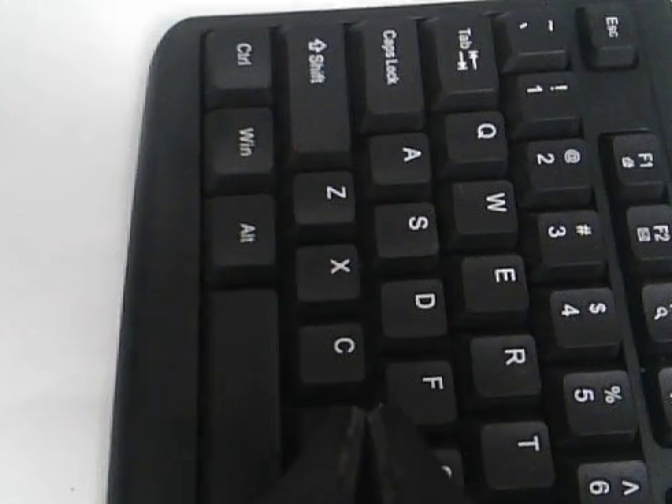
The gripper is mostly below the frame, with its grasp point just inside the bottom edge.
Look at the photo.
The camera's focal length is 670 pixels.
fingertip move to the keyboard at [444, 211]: Right 2.0 centimetres; up 3.7 centimetres; forward 5.8 centimetres
